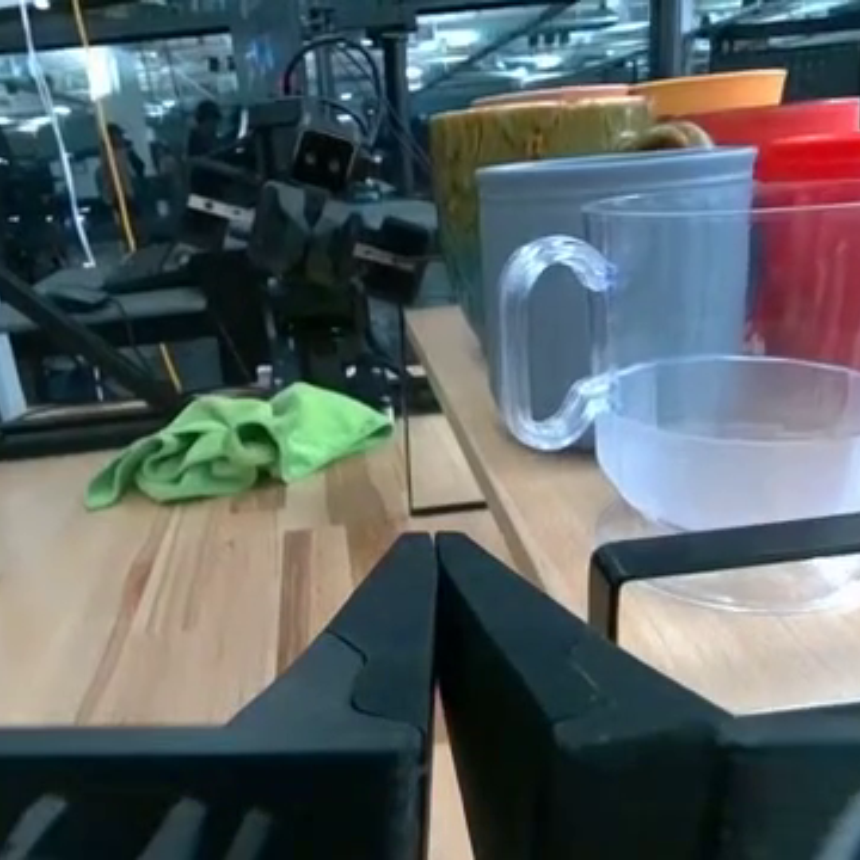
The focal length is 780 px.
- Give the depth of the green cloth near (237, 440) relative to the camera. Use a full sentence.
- Relative to the camera, the green cloth near (237, 440) sits at a depth of 664 mm.
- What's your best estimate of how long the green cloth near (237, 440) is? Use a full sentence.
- The maximum extent of the green cloth near (237, 440) is roughly 255 mm.
